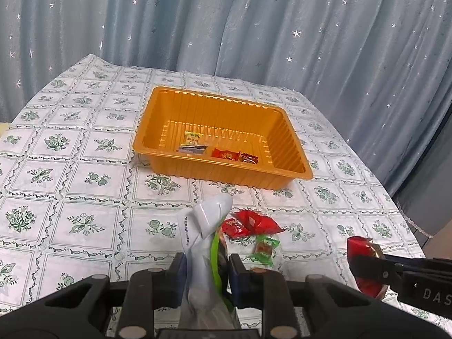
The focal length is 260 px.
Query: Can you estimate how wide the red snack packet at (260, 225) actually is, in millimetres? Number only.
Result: 28
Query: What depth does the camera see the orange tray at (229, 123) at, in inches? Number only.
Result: 20.4
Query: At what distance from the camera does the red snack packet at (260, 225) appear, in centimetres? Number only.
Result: 32.6
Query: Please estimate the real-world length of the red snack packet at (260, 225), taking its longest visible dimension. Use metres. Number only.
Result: 0.069
